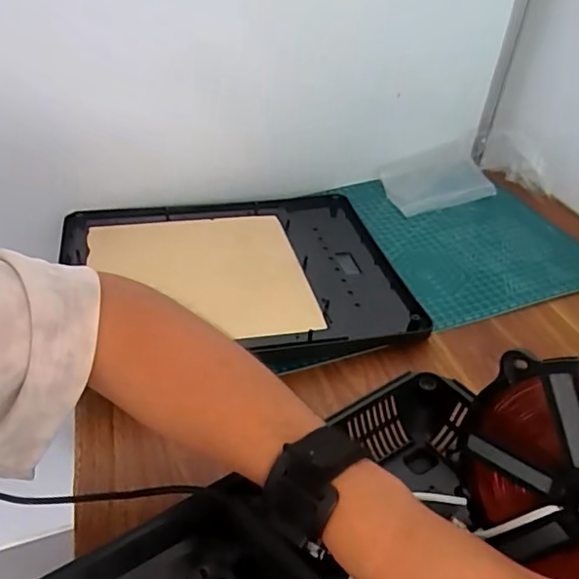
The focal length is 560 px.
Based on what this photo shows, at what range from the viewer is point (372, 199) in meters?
0.764

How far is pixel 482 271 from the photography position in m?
0.619

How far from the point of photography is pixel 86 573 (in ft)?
1.047

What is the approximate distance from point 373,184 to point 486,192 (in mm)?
145

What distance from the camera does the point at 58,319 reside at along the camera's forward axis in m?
0.297

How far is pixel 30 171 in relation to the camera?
0.773 m

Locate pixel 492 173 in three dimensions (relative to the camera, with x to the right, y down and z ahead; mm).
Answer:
(276, -156, 798)

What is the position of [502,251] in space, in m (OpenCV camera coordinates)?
(0.235, -0.039, 0.641)

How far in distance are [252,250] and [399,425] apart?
0.902ft

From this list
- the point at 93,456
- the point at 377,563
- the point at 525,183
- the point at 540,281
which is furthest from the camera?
the point at 525,183

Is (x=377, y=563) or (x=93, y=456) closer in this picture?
(x=377, y=563)

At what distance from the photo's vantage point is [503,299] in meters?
0.579

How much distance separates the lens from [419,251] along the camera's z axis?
0.663m

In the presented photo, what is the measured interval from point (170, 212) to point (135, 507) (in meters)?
0.401

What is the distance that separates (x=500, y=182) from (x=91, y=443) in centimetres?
61.2

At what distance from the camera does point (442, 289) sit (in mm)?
598

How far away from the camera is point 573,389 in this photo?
28.4 cm

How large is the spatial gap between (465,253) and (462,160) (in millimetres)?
217

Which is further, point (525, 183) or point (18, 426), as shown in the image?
point (525, 183)

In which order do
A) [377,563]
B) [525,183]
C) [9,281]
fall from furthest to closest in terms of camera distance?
[525,183], [9,281], [377,563]

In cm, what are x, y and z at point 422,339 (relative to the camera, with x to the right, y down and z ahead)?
(12.3, 4.9, 52.6)

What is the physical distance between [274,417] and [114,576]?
0.519 feet

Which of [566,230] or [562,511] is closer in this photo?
[562,511]
